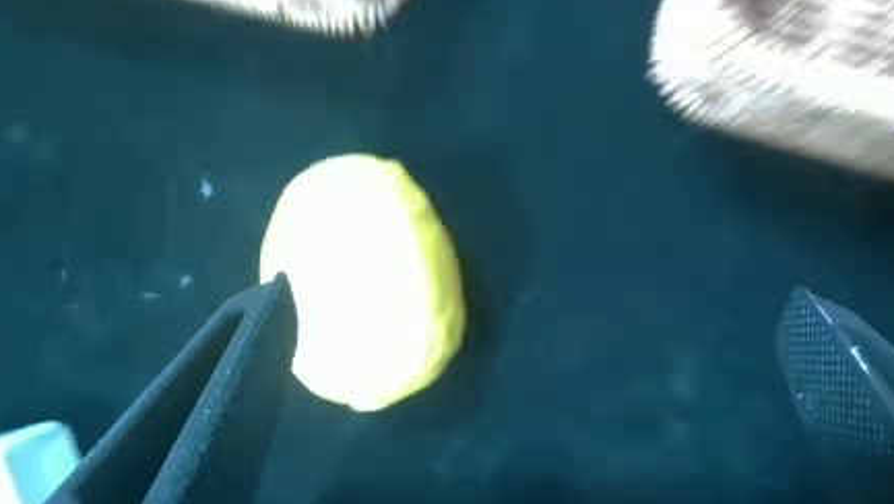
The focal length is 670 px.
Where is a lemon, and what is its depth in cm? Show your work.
Pixel: (356, 242)
Endpoints: (323, 162), (403, 397)
Span in pixels = sqrt((403 - 323)^2 + (397 - 162)^2) = 248 px
Real span ≈ 7.7 cm
Depth = focal length * real span / span in pixels = 670 * 7.7 / 248 = 20.8 cm
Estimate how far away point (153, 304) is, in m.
0.27
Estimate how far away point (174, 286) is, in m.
0.26
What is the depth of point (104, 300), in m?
0.27
